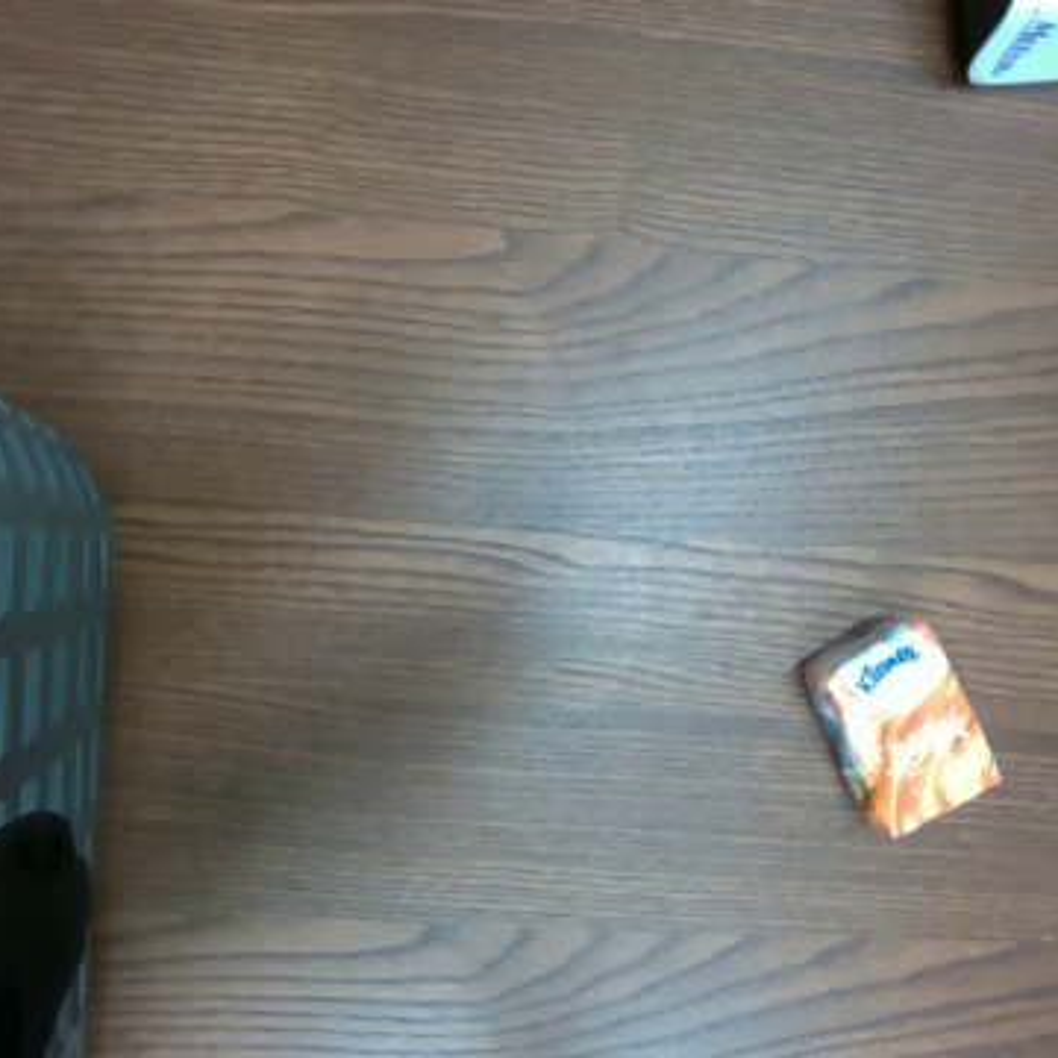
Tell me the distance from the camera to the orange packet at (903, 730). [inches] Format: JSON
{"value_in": 14.8}
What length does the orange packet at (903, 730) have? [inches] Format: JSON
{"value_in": 3.1}
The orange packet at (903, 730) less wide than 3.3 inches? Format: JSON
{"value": true}
